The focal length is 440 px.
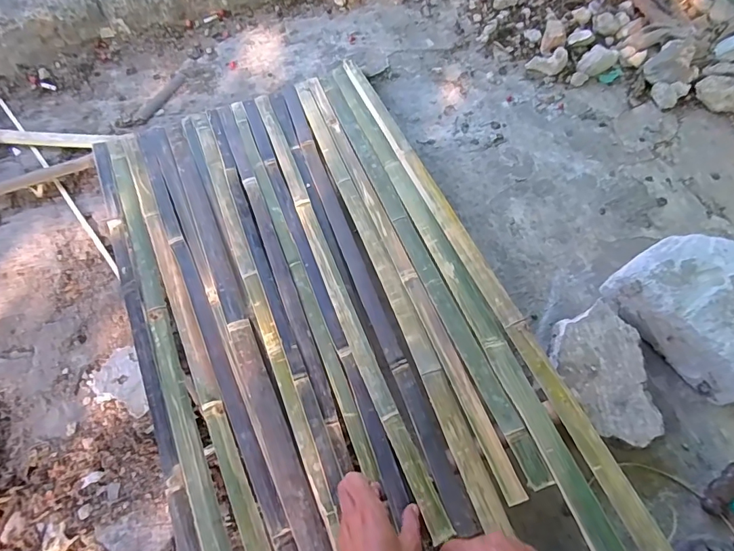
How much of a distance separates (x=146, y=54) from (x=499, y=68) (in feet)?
2.831

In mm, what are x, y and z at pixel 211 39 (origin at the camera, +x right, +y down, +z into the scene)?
(-391, -594, 1114)

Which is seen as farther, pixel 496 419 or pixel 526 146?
pixel 526 146

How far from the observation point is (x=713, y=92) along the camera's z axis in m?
0.941

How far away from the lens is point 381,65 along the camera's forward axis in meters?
1.054

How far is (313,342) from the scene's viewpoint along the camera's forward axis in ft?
2.194

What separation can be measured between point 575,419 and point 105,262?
826mm

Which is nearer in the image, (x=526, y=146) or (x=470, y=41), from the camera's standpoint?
(x=526, y=146)

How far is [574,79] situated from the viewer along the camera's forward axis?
1.013 meters

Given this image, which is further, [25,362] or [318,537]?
[25,362]

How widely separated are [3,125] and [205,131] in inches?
19.39

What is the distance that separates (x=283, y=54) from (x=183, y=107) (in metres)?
0.276

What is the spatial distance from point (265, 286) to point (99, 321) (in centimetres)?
31.2

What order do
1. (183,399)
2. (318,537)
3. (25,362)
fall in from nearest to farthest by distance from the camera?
(318,537) → (183,399) → (25,362)

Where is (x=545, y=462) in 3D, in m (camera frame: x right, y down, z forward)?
(0.222, 0.233, 0.553)

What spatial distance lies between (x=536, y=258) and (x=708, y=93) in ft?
1.873

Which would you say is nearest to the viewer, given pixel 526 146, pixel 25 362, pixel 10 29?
pixel 25 362

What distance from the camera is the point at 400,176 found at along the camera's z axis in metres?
0.816

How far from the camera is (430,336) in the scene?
654mm

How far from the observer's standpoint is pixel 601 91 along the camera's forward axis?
100.2cm

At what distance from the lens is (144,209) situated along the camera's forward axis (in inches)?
32.26

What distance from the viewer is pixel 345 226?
779 millimetres

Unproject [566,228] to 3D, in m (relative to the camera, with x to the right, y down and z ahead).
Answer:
(0.373, -0.088, 0.831)
